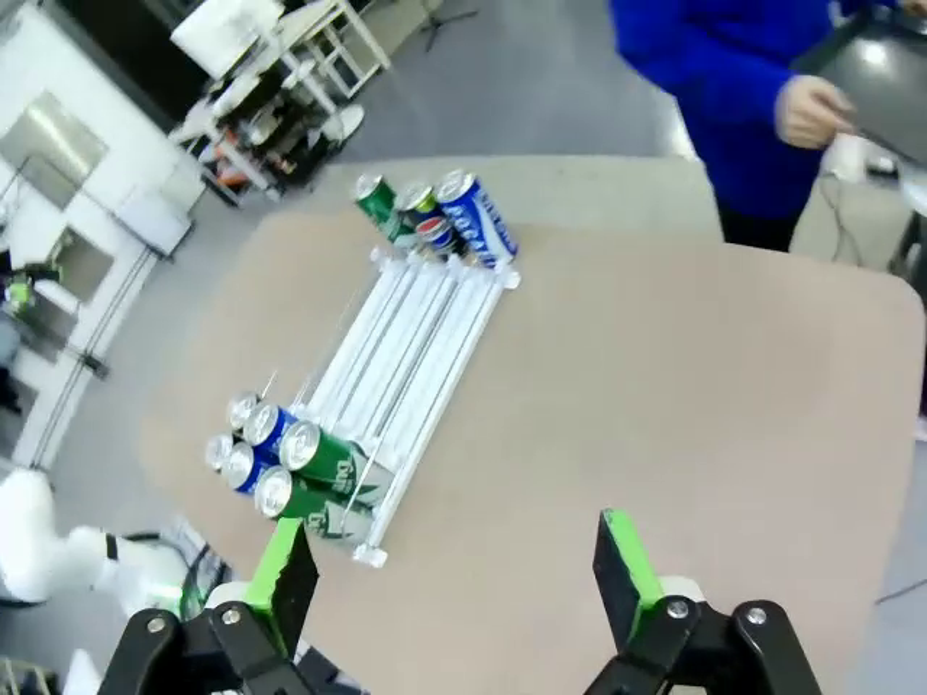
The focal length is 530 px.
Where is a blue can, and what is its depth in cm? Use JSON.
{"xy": [465, 201], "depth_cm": 58.5}
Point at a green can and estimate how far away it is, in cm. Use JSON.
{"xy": [374, 196], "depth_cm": 67.4}
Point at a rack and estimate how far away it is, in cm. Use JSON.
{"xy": [381, 394], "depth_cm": 65.7}
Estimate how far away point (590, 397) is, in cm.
52.7
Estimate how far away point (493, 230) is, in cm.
62.5
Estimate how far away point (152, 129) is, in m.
3.478
